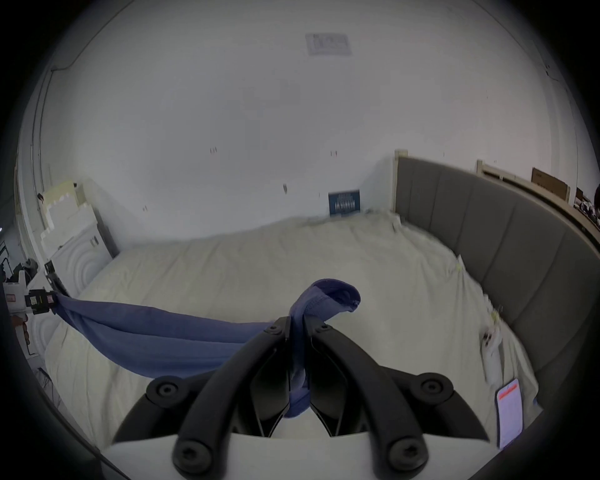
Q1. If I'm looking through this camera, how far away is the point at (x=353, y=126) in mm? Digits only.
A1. 751

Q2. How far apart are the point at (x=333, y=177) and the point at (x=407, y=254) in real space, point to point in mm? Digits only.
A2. 556

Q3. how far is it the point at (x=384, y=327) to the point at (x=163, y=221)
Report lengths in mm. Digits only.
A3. 1282

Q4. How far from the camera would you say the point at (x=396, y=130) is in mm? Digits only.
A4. 751

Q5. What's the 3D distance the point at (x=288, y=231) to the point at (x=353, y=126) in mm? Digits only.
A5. 628

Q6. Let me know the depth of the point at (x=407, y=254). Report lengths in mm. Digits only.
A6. 510

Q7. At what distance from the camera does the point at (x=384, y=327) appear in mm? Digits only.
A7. 331

